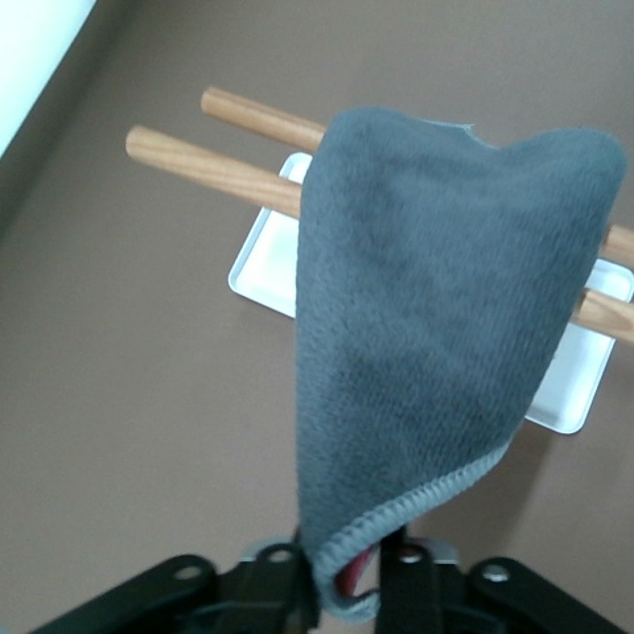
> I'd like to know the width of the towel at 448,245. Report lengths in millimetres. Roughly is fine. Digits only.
72
